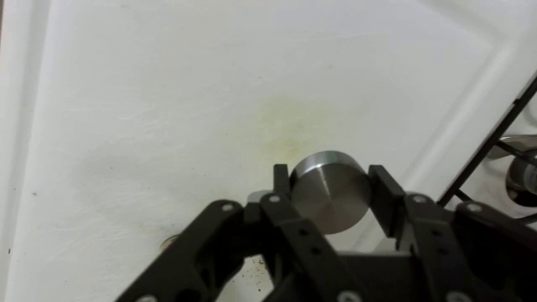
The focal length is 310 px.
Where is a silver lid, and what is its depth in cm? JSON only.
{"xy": [332, 197], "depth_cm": 15.6}
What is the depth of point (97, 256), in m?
0.235
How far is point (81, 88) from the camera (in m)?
0.181
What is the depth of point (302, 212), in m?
0.160
